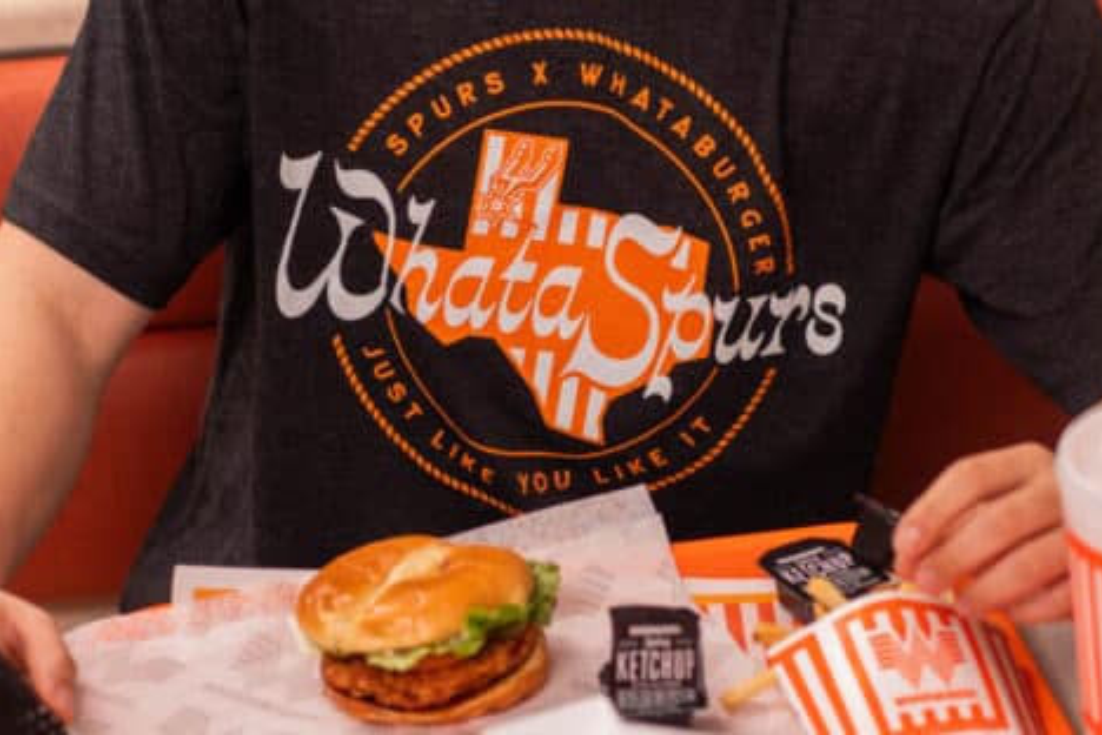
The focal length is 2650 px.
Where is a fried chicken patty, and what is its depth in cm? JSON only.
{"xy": [429, 674], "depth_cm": 128.2}
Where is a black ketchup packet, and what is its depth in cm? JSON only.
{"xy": [818, 566], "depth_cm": 133.2}
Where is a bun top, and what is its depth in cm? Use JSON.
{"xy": [406, 592], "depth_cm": 129.9}
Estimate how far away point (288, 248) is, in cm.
153.4
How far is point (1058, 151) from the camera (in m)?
1.534
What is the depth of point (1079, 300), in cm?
153.8
